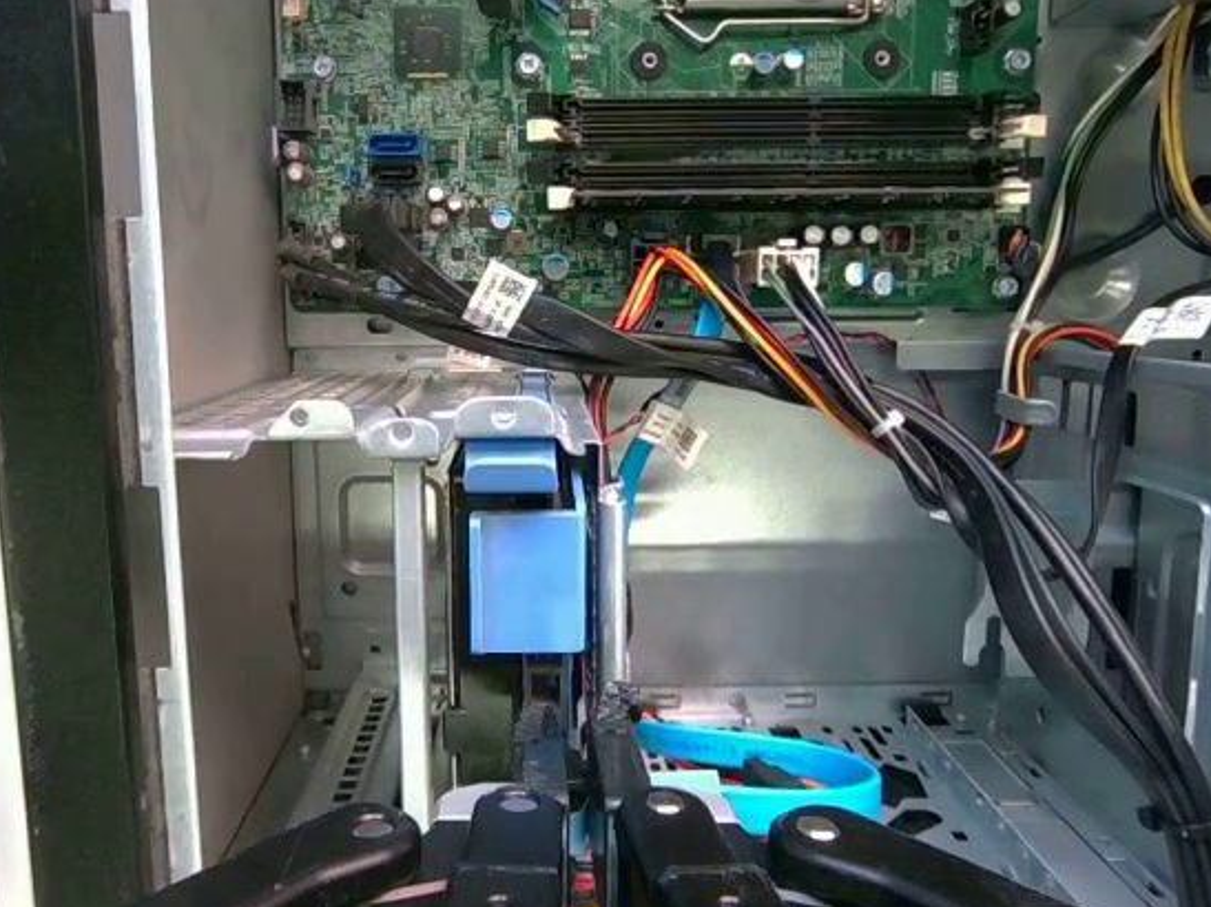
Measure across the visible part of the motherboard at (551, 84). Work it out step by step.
Physical size ≈ 24.2 cm
Edges: (280, 84), (1032, 84)
Apparent size = 1032 - 280 = 752 px
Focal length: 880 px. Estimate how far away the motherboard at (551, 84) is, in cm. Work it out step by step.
Depth = focal length × physical size / apparent size = 880 × 24.2 / 752 = 28.3 cm
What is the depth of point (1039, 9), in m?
0.287
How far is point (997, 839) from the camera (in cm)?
24.6
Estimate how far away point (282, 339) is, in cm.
29.5
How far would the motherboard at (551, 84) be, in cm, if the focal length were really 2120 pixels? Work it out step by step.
Depth = focal length × physical size / apparent size = 2120 × 24.2 / 752 = 68.2 cm
